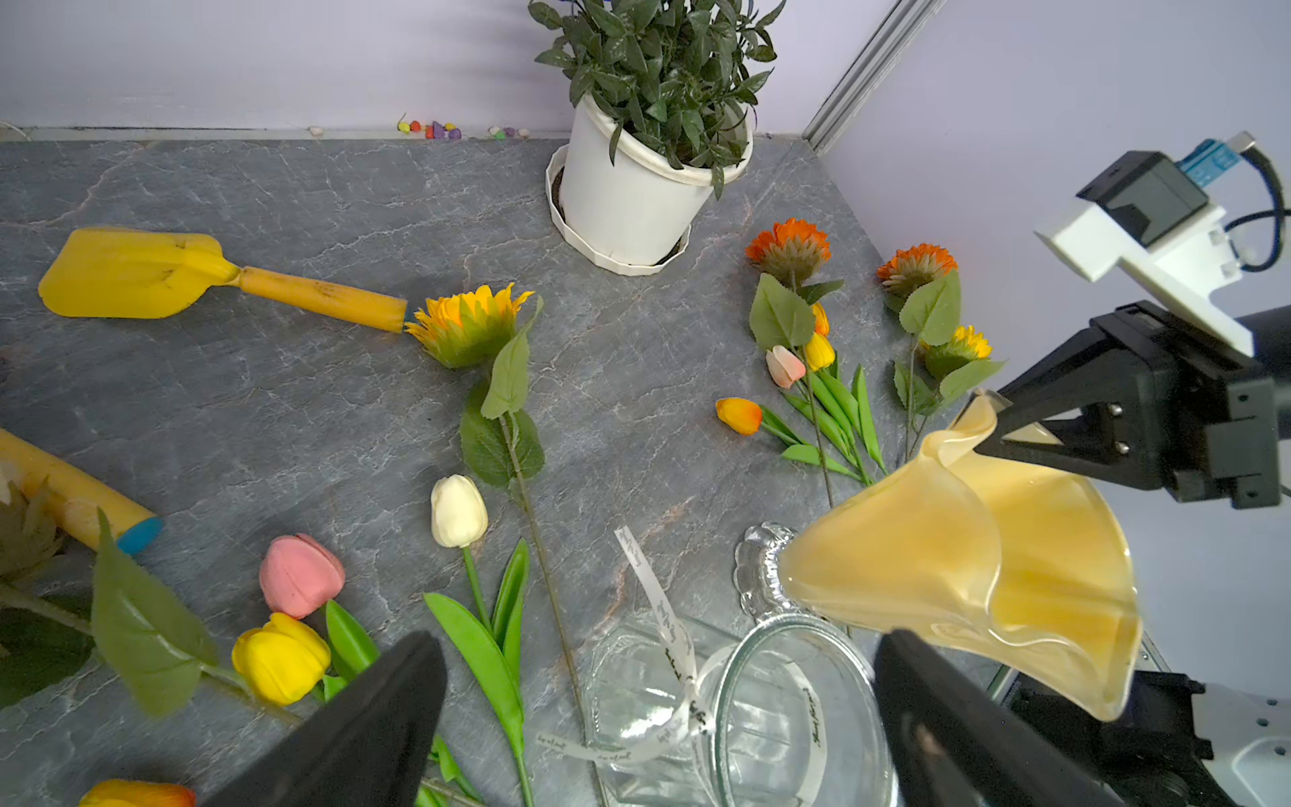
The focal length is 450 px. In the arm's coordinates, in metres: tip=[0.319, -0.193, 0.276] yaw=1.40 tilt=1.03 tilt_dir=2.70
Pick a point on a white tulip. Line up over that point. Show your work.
White tulip: at (459, 516)
Going straight down, the gripper lands at: (500, 660)
Error right in the image ≈ -0.040 m
Error up in the image ≈ 0.078 m
Image right, in the arm's axes = (cos(yaw), sin(yaw)) = (cos(1.40), sin(1.40)) = (0.170, 0.985)
Image up, in the arm's axes = (-sin(yaw), cos(yaw)) = (-0.985, 0.170)
Move = error right * image right + error up * image up = -0.040 * (0.170, 0.985) + 0.078 * (-0.985, 0.170) = (-0.084, -0.026) m
Goal = tip + move = (0.319, -0.193) + (-0.084, -0.026) = (0.235, -0.219) m
Distance to move = sqrt((-0.084)^2 + (-0.026)^2) = 0.088 m
Lined up to begin with (within 0.02 m)? 0.088 >= 0.02, so no
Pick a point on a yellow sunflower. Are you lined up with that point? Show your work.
Yellow sunflower: at (464, 331)
Going straight down, the gripper lands at: (500, 660)
Error right in the image ≈ -0.060 m
Error up in the image ≈ 0.195 m
Image right, in the arm's axes = (cos(yaw), sin(yaw)) = (cos(1.40), sin(1.40)) = (0.170, 0.985)
Image up, in the arm's axes = (-sin(yaw), cos(yaw)) = (-0.985, 0.170)
Move = error right * image right + error up * image up = -0.060 * (0.170, 0.985) + 0.195 * (-0.985, 0.170) = (-0.202, -0.026) m
Goal = tip + move = (0.319, -0.193) + (-0.202, -0.026) = (0.117, -0.219) m
Distance to move = sqrt((-0.202)^2 + (-0.026)^2) = 0.204 m
Lined up (within 0.02 m)? 0.204 >= 0.02, so no
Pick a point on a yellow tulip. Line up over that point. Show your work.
Yellow tulip: at (280, 654)
Going straight down, the gripper lands at: (500, 660)
Error right in the image ≈ -0.114 m
Error up in the image ≈ 0.004 m
Image right, in the arm's axes = (cos(yaw), sin(yaw)) = (cos(1.40), sin(1.40)) = (0.170, 0.985)
Image up, in the arm's axes = (-sin(yaw), cos(yaw)) = (-0.985, 0.170)
Move = error right * image right + error up * image up = -0.114 * (0.170, 0.985) + 0.004 * (-0.985, 0.170) = (-0.023, -0.112) m
Goal = tip + move = (0.319, -0.193) + (-0.023, -0.112) = (0.296, -0.305) m
Distance to move = sqrt((-0.023)^2 + (-0.112)^2) = 0.114 m
Lined up to begin with (within 0.02 m)? 0.114 >= 0.02, so no
